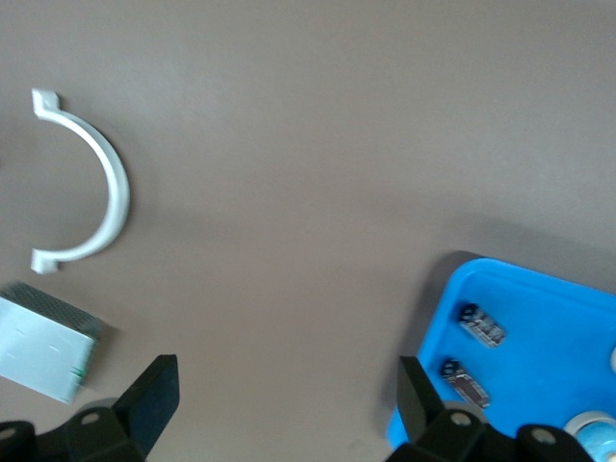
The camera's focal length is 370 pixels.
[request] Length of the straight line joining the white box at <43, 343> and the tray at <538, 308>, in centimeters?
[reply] ~57.2 centimeters
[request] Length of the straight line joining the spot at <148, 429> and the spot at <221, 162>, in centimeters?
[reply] ~32.2 centimeters
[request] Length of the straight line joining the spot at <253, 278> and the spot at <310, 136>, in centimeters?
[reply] ~17.4 centimeters
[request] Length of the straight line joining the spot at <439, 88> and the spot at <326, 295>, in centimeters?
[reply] ~25.7 centimeters
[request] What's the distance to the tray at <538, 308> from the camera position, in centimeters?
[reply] ~43.0 centimeters
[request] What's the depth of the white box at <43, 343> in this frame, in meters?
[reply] ~0.423 meters
